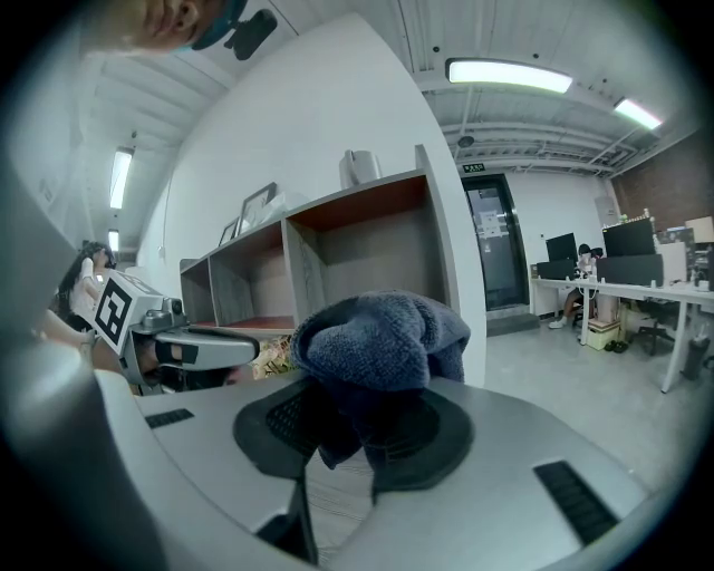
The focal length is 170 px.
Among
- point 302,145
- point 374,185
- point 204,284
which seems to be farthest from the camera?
point 204,284

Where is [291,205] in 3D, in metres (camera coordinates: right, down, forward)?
(-0.128, -0.150, 0.300)

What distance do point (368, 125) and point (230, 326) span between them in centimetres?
67.3

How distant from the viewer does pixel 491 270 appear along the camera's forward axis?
2417mm

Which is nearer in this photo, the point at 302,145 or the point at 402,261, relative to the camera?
the point at 402,261

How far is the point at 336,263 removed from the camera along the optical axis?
0.40 meters

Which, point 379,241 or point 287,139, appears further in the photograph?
point 287,139

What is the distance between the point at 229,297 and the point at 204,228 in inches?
20.37

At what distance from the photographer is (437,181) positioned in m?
0.31

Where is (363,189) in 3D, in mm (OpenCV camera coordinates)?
(9, -142, 236)

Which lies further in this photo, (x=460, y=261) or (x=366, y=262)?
(x=366, y=262)

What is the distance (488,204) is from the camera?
232.6 centimetres

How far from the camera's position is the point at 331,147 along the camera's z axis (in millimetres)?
396

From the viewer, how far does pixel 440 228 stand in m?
0.21

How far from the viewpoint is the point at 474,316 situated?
305 mm

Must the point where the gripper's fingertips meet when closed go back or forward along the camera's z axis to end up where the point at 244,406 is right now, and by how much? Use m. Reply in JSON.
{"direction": "back", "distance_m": 0.059}

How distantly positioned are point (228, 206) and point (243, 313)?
1.491 feet

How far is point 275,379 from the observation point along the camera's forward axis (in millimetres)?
76

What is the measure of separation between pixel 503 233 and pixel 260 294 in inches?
135.26

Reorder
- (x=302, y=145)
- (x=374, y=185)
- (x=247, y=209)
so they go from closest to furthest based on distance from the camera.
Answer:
(x=374, y=185), (x=302, y=145), (x=247, y=209)

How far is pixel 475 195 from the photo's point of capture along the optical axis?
2384 millimetres

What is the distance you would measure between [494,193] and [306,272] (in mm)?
3514

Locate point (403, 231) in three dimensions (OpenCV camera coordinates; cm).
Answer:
(9.7, -10.8, 34.3)

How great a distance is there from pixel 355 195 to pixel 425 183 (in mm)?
110

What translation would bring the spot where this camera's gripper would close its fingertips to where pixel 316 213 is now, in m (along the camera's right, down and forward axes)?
(-0.069, -0.180, 0.188)

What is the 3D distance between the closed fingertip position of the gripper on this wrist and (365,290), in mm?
278

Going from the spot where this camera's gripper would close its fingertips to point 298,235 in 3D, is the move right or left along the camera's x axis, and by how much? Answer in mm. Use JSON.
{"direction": "left", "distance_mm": 111}
